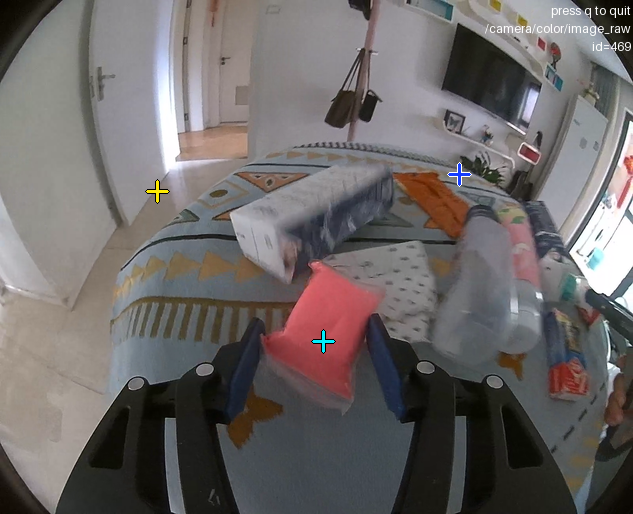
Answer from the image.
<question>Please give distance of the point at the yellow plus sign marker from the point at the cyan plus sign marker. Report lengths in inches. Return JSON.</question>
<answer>{"answer_in": 73.4}</answer>
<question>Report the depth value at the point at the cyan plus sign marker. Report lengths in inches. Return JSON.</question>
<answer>{"answer_in": 4.3}</answer>
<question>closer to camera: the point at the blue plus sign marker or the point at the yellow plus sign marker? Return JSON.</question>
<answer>{"answer": "point at the blue plus sign marker"}</answer>
